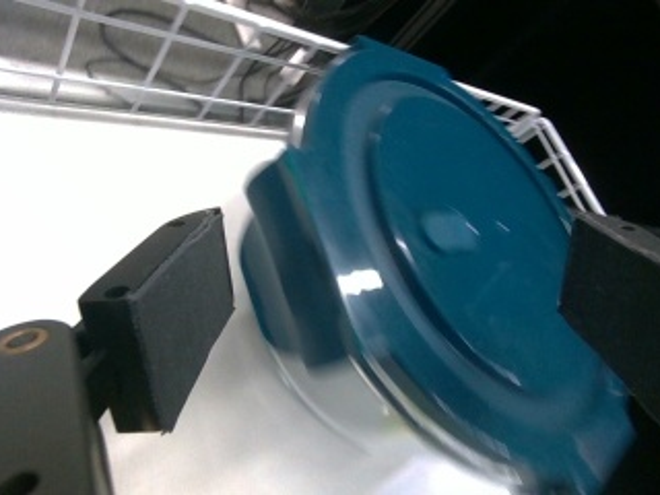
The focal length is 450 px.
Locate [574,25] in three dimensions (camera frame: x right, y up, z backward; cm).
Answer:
(60.4, 54.9, -105.0)

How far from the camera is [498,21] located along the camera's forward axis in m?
1.168

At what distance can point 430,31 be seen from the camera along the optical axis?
1.279 meters

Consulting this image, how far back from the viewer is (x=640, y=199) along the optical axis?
103.9cm

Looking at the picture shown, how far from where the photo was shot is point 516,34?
1146 mm

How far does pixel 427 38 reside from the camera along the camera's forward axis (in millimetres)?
1285

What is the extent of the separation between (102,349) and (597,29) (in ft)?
4.207

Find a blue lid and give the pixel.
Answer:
(446, 256)

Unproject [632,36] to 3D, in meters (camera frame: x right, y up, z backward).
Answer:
(0.698, 0.490, -0.970)

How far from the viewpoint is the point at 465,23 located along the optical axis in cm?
121.9

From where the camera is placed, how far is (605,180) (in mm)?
1079

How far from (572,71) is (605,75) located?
7.9cm

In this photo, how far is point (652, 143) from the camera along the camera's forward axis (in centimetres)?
99.2
